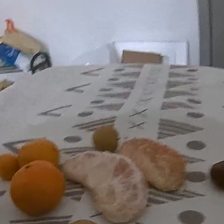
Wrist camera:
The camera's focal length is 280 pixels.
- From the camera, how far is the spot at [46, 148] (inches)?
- I'd estimate 9.2 in.
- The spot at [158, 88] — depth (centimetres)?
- I'd estimate 39.9 cm.
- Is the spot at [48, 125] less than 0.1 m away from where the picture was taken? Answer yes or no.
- No.
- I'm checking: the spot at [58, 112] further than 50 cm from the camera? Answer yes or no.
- No.
